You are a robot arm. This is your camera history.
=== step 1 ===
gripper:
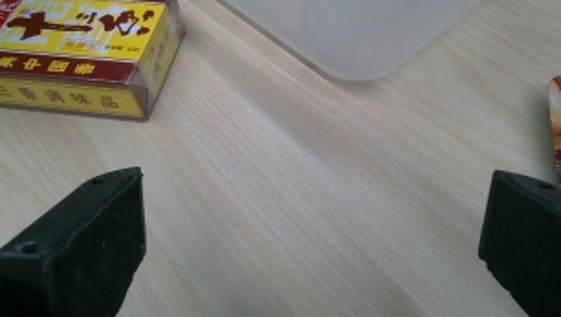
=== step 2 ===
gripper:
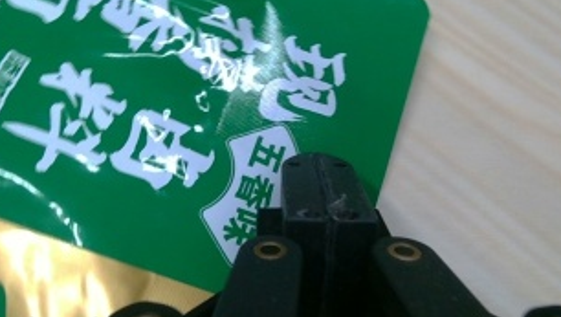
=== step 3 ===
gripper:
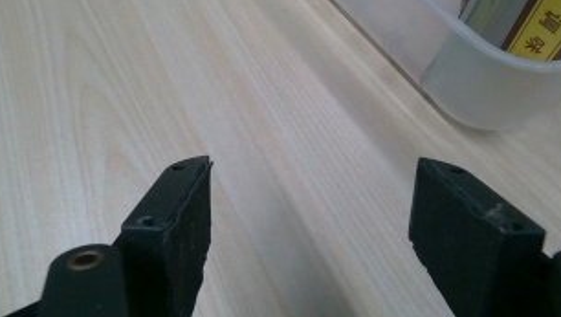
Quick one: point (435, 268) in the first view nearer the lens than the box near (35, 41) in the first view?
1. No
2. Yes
2
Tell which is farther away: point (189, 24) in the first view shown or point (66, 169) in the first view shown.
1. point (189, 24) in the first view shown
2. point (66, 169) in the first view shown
1
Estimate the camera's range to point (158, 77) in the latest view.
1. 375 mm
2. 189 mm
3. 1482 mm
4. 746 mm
2
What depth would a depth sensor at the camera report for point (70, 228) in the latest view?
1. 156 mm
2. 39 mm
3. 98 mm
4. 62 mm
1
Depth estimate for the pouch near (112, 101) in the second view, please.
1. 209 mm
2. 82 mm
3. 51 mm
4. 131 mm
4
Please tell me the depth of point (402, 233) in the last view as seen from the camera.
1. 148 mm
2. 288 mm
1
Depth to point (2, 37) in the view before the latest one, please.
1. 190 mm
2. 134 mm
2
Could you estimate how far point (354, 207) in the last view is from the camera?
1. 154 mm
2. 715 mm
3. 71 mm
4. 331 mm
1
